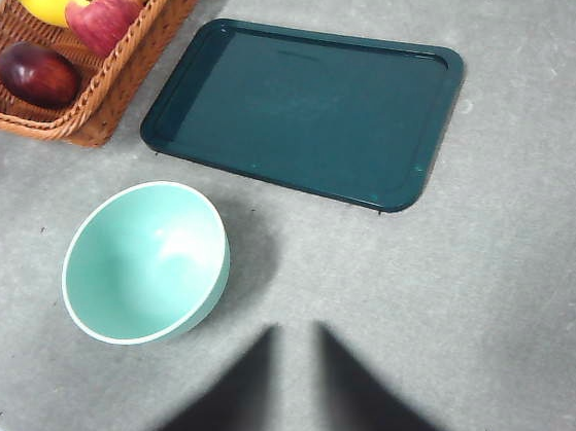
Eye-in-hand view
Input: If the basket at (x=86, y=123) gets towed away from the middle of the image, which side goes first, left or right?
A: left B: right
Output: A
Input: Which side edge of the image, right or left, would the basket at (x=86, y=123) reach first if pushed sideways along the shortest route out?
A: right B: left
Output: B
